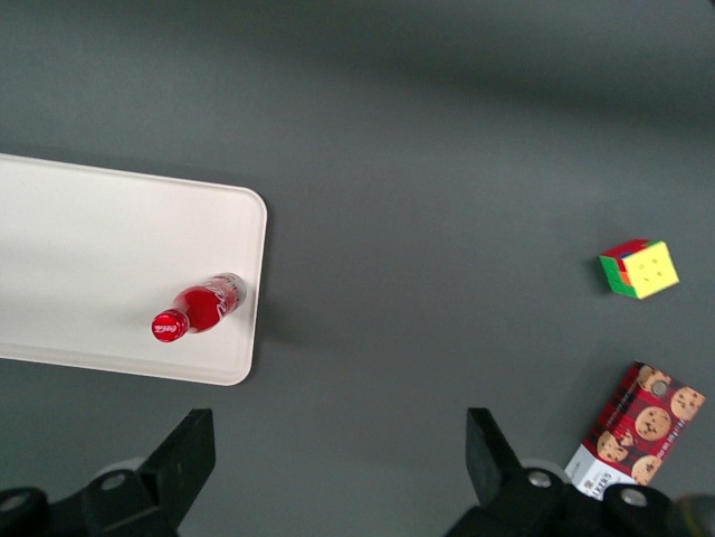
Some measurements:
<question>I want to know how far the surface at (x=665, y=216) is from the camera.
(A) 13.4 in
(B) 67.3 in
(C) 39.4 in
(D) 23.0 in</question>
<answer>D</answer>
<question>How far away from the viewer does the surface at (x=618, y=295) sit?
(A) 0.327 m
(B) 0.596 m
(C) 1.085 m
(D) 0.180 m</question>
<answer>B</answer>
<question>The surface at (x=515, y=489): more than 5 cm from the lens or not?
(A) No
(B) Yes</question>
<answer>B</answer>
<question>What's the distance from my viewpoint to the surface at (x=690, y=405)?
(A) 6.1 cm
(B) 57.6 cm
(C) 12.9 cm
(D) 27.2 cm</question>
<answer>B</answer>
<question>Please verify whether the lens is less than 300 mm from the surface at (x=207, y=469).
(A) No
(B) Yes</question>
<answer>B</answer>
